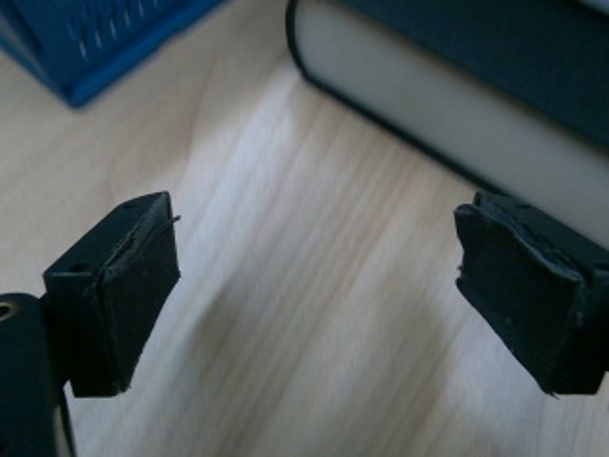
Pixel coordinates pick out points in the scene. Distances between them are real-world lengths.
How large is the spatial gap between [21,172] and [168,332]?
0.076 meters

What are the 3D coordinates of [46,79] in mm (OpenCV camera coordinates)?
(-89, -51, 139)

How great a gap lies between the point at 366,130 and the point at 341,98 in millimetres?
15

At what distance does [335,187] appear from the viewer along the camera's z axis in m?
0.130

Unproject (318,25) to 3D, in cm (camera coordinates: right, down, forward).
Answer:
(0.4, -6.0, 12.2)

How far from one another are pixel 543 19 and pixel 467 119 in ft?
0.097

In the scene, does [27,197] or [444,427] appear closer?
[444,427]

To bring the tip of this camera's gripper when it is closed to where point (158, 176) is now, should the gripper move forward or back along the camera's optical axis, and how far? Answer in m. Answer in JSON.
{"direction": "forward", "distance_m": 0.020}

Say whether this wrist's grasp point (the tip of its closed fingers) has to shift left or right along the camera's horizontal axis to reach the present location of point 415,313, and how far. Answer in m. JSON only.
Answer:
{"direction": "right", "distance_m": 0.024}

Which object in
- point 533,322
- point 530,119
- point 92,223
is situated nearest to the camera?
point 533,322

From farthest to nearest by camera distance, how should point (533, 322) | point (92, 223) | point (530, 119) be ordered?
point (92, 223) → point (530, 119) → point (533, 322)

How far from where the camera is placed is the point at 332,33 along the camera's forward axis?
0.121 meters

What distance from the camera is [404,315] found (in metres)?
0.113

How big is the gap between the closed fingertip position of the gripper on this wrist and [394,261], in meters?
0.022

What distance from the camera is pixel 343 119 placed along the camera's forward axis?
0.141 m

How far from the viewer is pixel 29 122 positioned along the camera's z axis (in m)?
0.141

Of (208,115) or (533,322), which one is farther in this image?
(208,115)

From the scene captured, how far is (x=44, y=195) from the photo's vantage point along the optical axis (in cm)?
12.9

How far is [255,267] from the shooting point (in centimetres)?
11.9

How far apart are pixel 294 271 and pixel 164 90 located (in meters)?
0.083

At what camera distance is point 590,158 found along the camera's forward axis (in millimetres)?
97

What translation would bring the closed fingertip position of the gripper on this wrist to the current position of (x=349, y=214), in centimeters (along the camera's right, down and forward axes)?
(0.7, -0.6, 1.4)

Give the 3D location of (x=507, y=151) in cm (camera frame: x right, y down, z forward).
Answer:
(5.5, -2.1, 11.3)

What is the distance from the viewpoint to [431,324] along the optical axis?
11.2cm

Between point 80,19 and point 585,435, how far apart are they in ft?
0.608

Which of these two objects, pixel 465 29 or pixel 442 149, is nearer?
pixel 465 29
